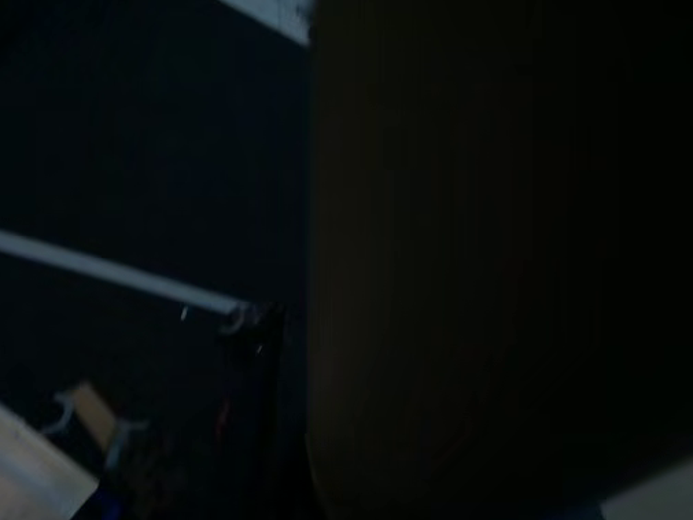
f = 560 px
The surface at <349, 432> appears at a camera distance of 0.062 m.
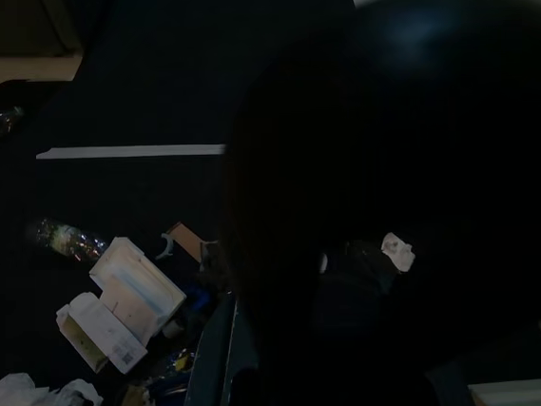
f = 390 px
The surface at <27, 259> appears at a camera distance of 0.798 m.
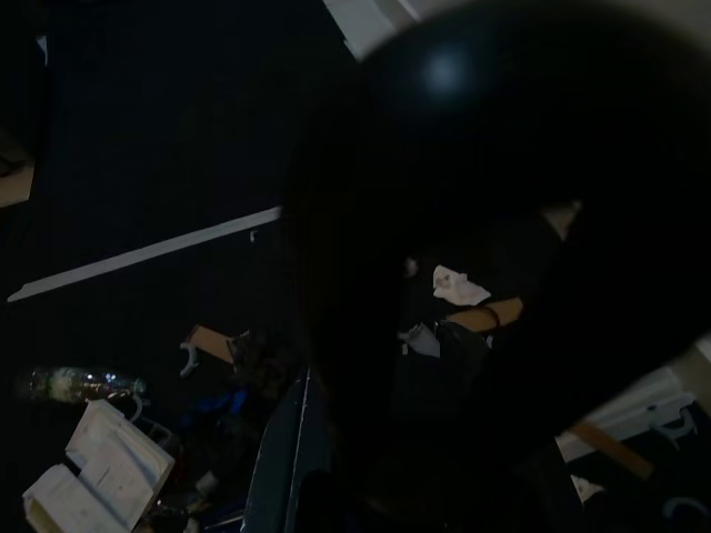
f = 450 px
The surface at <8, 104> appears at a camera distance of 1.034 m.
